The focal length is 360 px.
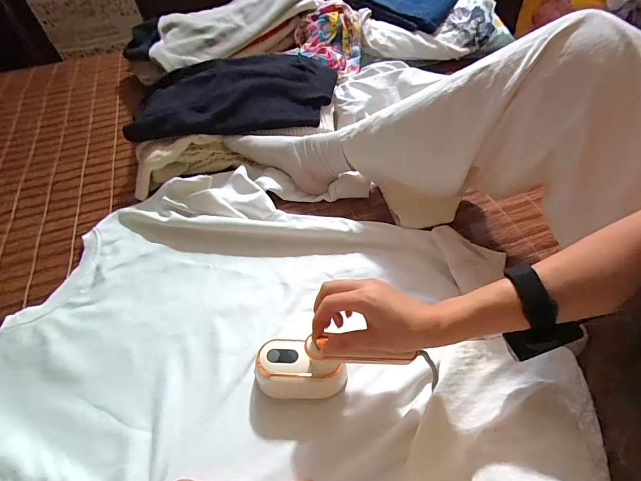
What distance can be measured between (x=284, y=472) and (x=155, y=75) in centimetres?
86.3

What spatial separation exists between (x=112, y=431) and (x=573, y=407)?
53.6 cm

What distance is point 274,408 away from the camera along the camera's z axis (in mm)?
450

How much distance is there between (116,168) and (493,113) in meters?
0.715

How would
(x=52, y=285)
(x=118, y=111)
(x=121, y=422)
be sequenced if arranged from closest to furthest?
(x=121, y=422) → (x=52, y=285) → (x=118, y=111)

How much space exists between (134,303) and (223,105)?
1.311 ft

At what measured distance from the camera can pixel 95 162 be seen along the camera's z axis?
779 millimetres

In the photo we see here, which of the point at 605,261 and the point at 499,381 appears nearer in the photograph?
the point at 605,261

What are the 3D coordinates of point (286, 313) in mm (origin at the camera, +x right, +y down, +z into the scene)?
(-50, 106, 530)

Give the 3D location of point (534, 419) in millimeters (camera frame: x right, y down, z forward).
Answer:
(223, 187, 377)

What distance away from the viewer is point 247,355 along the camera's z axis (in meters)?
0.497

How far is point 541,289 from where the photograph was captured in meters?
0.338

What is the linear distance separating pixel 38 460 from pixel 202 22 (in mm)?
951

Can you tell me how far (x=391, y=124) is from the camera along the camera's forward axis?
1.798 ft

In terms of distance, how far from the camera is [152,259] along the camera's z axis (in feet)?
1.979

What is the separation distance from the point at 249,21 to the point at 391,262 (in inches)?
30.73

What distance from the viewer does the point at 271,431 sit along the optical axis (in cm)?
43.5

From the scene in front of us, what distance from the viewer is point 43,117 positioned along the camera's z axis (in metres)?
0.894

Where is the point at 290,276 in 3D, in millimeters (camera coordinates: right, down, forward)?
(-47, 57, 569)

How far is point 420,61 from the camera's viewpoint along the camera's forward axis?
3.014ft

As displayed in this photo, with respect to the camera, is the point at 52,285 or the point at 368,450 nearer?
the point at 368,450

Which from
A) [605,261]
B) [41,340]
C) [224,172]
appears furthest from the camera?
[224,172]

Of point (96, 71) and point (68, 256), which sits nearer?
point (68, 256)
